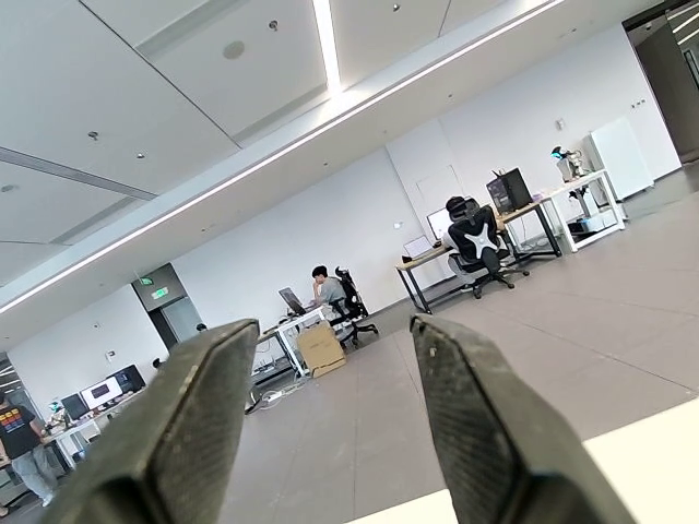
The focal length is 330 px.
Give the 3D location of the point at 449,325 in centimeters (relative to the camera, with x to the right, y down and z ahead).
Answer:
(2.7, 0.8, 8.4)

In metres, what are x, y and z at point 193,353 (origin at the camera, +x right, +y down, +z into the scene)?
(-0.032, 0.013, 0.072)

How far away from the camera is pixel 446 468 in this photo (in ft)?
0.249

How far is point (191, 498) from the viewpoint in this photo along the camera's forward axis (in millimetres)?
61

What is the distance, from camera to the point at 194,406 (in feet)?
0.206

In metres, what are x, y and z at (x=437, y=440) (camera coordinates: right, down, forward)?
(0.023, 0.036, 0.081)

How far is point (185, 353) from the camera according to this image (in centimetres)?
7.2

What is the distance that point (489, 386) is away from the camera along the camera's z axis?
0.062 m

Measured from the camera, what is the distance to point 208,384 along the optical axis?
0.068m

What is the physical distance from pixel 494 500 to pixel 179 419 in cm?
5.7

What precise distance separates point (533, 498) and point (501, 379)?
0.020m

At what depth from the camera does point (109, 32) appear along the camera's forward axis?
157.0cm

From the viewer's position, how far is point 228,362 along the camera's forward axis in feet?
0.254

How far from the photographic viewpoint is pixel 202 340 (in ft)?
0.252
